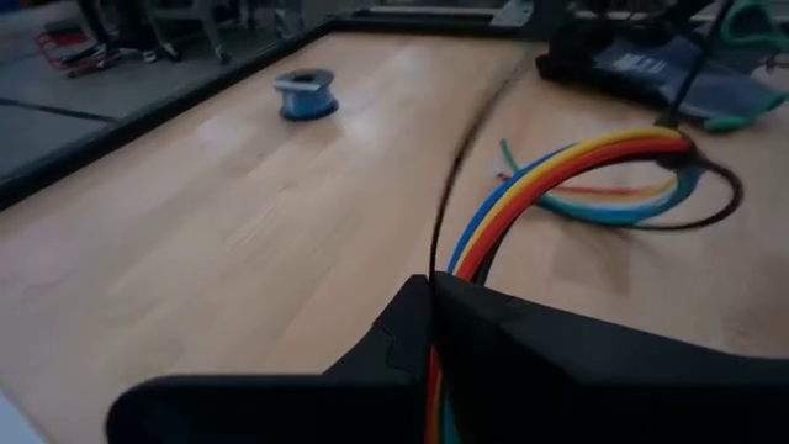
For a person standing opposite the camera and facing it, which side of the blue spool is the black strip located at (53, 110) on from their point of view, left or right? Right.
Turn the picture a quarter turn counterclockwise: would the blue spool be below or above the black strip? Above.
